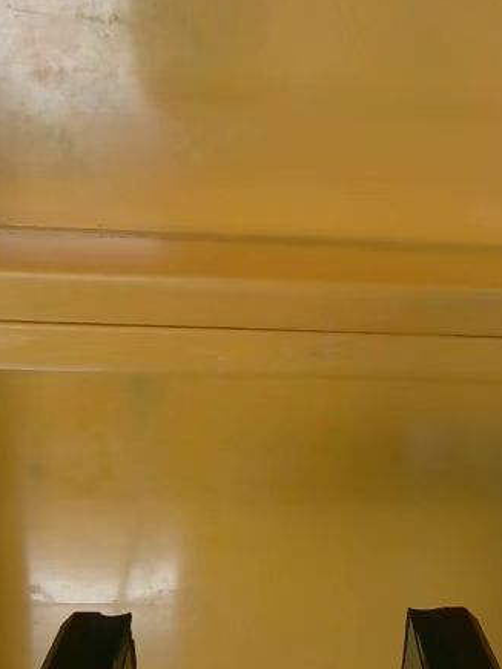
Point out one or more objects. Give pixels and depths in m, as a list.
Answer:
- yellow bin (292, 517): 0.271 m

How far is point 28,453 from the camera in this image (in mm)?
263

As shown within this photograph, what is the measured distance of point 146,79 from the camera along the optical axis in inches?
8.75

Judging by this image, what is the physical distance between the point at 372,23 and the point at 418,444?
169 millimetres

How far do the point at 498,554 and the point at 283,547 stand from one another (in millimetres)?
103

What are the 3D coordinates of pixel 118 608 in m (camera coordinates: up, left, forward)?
(-0.130, 0.063, 0.286)

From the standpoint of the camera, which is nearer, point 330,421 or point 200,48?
point 200,48

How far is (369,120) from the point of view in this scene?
22.6cm

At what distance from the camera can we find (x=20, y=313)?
17.9 centimetres

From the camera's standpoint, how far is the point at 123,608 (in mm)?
285

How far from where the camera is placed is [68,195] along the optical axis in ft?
0.766

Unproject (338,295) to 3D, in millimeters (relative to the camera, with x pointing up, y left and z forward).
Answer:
(12, -26, 179)

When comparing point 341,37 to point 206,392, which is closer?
point 341,37

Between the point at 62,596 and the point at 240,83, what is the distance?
0.239 m

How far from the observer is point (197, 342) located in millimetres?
182

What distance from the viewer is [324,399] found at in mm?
256

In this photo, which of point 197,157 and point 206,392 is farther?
point 206,392

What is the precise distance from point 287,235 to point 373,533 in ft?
0.465
